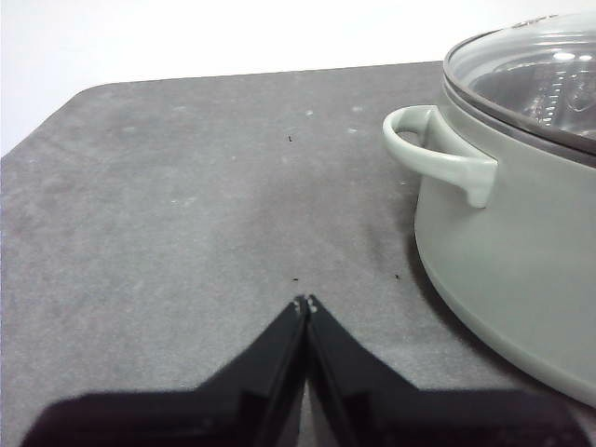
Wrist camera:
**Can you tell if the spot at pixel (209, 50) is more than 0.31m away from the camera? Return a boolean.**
True

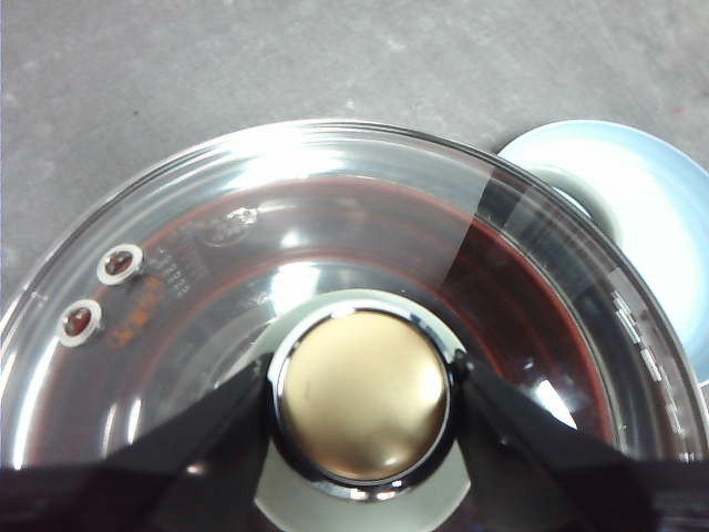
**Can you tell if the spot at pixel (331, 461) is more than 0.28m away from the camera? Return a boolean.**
False

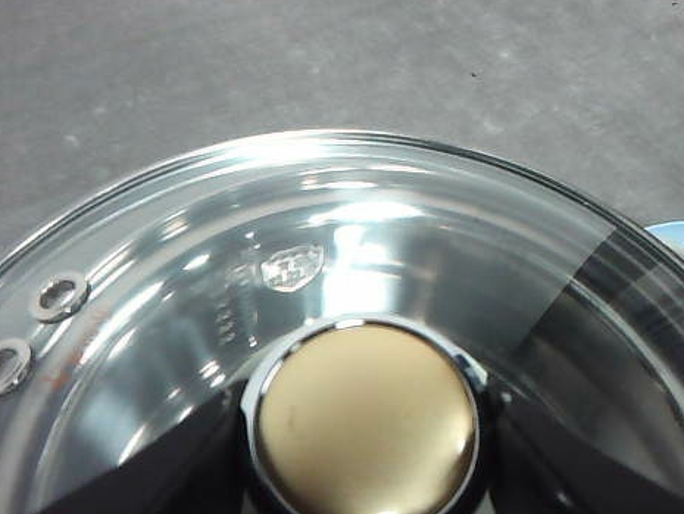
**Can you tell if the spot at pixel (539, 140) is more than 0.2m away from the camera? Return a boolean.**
True

